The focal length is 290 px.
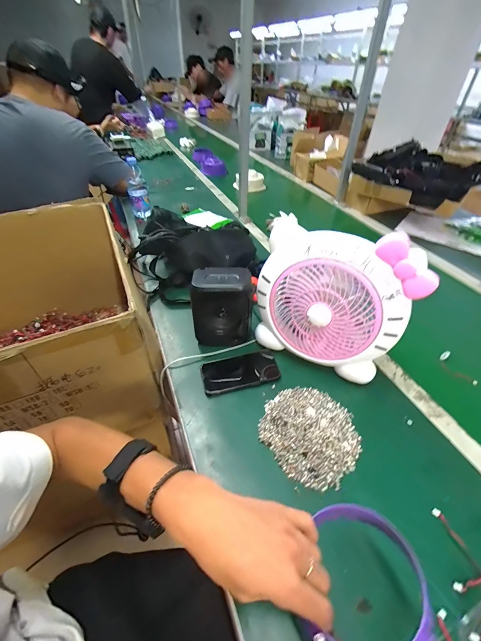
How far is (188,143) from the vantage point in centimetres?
157.6

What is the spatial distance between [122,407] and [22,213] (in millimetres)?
551

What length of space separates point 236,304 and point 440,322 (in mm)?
785

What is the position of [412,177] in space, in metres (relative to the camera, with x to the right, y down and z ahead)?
(0.569, -0.474, 0.948)

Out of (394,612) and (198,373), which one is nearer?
(394,612)

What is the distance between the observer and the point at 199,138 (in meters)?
2.15

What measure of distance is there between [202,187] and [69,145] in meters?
0.49

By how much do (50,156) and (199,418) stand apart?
0.99 meters

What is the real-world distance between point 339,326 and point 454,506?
0.29 m

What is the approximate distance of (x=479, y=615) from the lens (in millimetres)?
319

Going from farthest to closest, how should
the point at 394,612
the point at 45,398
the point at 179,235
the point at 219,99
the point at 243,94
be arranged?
the point at 219,99, the point at 243,94, the point at 179,235, the point at 45,398, the point at 394,612

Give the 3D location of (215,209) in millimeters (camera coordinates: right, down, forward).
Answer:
(-102, -451, 1171)

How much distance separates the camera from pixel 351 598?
13.08 inches

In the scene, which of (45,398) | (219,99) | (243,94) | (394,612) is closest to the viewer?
(394,612)

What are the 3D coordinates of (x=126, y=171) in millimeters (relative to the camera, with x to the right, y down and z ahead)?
(-430, -560, 1080)

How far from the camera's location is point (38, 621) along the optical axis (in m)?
0.37

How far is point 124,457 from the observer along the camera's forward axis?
0.31 metres

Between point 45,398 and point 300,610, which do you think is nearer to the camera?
point 300,610

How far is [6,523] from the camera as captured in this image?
0.907 feet

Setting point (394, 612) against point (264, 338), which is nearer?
point (394, 612)

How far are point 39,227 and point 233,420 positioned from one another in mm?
755

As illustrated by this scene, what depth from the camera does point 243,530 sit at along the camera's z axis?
0.848 ft

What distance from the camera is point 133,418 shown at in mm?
628
